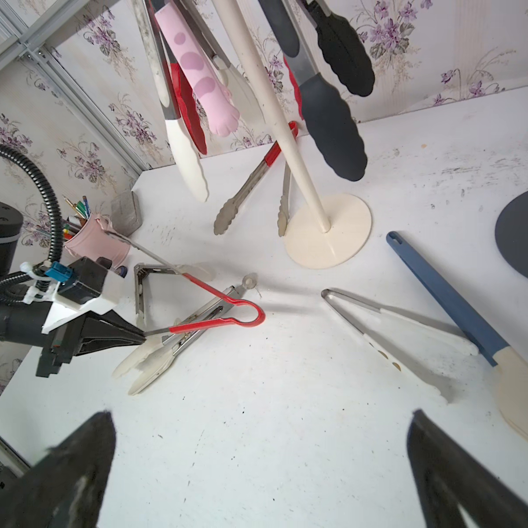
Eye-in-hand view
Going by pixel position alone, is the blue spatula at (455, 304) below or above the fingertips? above
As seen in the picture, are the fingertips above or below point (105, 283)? below
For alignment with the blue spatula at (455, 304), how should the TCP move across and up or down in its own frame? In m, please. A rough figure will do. 0.21 m to the right, then 0.09 m down
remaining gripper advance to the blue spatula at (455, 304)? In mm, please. about 196 mm
